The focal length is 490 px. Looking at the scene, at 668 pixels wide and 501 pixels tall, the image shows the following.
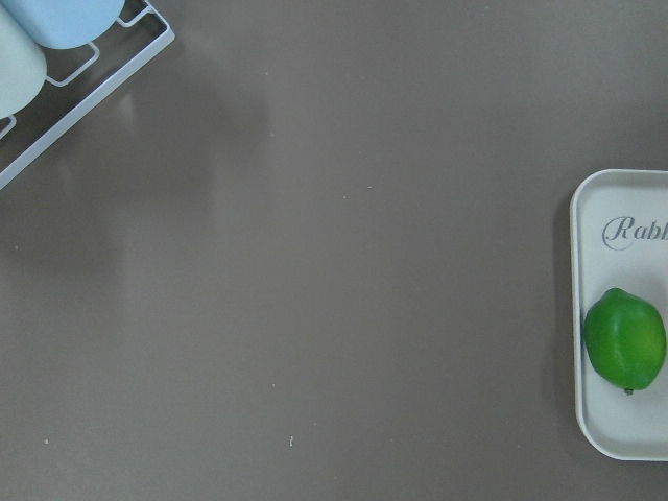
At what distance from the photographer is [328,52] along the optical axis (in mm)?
403

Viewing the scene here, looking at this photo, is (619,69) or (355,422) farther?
(619,69)

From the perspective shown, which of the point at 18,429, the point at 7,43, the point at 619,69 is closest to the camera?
the point at 7,43

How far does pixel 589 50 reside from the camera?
40.4 cm

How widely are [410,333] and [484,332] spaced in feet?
0.190

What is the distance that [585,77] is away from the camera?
0.401 meters

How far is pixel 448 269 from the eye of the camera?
38.4cm

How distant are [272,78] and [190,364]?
0.785ft

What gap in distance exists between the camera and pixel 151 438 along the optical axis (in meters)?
0.369

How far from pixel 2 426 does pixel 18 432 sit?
0.044 feet

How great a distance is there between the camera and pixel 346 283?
1.255ft

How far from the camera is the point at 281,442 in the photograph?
0.369 m

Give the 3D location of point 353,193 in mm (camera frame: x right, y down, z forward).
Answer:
(15, -48, 390)

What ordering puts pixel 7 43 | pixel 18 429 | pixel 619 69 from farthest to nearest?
pixel 619 69, pixel 18 429, pixel 7 43

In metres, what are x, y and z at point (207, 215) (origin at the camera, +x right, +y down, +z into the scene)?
(-0.102, -0.030, 0.388)

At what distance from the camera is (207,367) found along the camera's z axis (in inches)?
14.77

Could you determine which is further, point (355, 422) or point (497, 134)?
point (497, 134)

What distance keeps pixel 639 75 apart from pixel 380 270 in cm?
27.1

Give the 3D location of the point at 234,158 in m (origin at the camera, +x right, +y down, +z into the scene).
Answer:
(-0.081, -0.077, 0.393)

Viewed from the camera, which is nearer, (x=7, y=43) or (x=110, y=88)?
(x=7, y=43)

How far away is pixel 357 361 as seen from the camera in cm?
37.6

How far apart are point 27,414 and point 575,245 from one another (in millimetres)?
441

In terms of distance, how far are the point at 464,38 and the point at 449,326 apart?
239 millimetres
